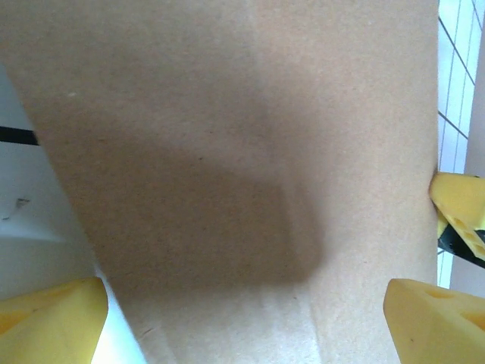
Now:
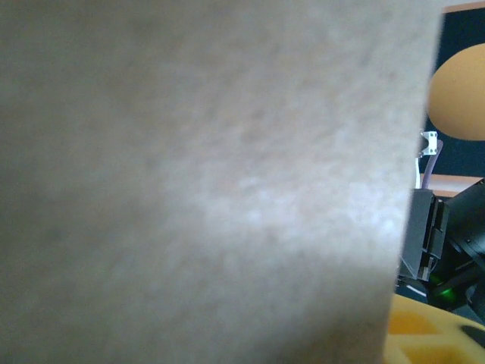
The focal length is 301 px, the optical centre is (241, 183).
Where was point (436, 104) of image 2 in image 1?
out of view
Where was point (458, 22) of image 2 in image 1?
out of view
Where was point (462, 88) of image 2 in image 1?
out of view
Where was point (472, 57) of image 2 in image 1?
out of view
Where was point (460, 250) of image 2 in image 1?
out of view
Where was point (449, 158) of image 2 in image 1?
out of view
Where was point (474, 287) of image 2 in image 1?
out of view
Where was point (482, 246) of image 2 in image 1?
out of view
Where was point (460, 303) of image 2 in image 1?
out of view
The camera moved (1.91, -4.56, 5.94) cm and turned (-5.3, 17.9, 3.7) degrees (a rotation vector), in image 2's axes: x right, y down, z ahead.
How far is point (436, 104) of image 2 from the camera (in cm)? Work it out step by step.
Match in image 1: out of view, so can't triangulate
Depth ≈ 58.5 cm
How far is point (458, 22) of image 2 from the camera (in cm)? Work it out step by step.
Match in image 1: out of view, so can't triangulate
Depth ≈ 56.0 cm
